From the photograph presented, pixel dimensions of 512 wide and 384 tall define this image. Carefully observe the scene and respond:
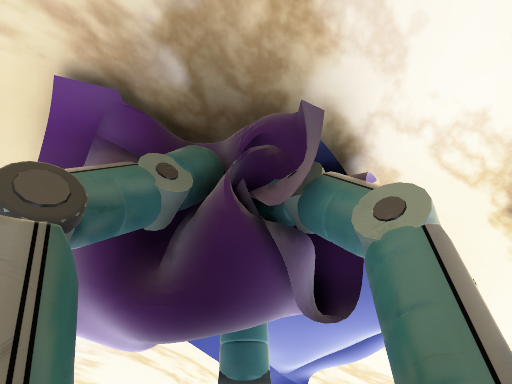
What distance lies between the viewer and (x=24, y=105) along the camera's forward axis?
14.8 cm

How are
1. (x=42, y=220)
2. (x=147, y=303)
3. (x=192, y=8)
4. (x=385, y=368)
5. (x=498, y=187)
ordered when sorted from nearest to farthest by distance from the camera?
(x=42, y=220)
(x=147, y=303)
(x=192, y=8)
(x=498, y=187)
(x=385, y=368)

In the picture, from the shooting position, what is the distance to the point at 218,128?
153mm

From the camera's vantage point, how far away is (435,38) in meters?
0.130

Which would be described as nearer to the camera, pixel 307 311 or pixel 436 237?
pixel 436 237

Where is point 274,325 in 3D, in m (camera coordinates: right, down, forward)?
(0.011, 0.076, 0.209)

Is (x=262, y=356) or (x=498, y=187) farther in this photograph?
(x=498, y=187)

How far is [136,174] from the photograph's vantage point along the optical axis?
0.094 m

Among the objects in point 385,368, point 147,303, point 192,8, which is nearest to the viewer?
point 147,303

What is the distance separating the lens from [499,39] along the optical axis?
0.425ft

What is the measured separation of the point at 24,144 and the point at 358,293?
0.148 meters

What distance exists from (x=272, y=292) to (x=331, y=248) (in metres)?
0.031

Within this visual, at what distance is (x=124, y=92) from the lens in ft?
0.471

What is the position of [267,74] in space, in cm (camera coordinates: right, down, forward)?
(0.4, -4.4, 13.8)

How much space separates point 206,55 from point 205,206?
6.3 cm

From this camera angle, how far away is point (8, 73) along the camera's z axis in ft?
0.458

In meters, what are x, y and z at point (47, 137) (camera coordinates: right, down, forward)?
(-0.079, -0.021, 0.139)

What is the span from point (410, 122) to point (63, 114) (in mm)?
136

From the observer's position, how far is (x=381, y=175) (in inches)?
6.56

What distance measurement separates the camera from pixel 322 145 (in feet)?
0.485

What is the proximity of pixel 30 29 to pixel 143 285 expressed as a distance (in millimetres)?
100

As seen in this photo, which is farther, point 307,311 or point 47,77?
point 47,77

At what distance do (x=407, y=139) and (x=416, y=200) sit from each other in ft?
0.278
